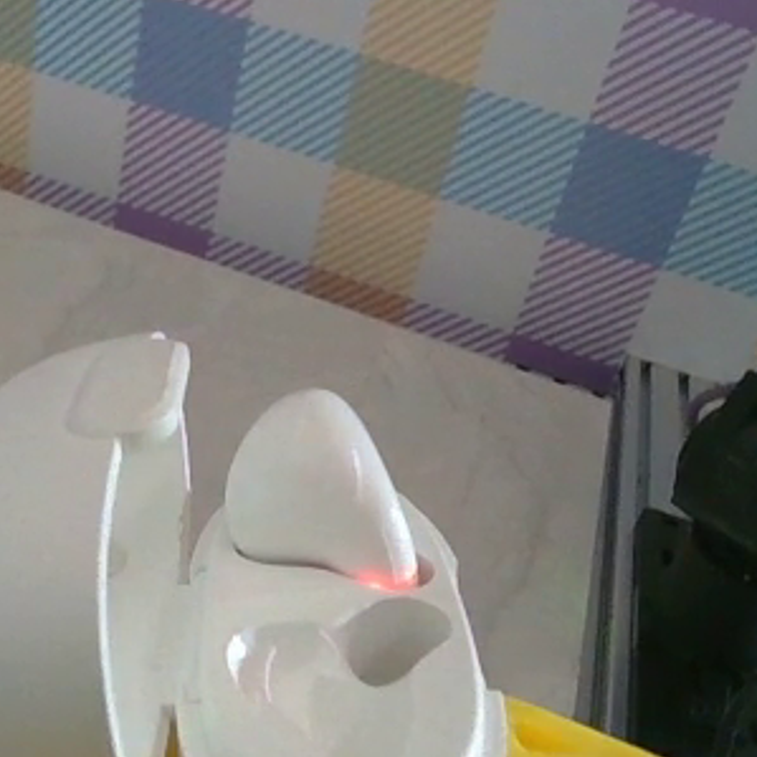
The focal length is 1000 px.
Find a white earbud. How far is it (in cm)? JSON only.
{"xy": [315, 502], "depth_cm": 7.5}
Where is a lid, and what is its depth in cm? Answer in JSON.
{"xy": [39, 560], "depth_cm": 5.5}
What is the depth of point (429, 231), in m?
0.785
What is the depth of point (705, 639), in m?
0.472
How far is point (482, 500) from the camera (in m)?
0.576
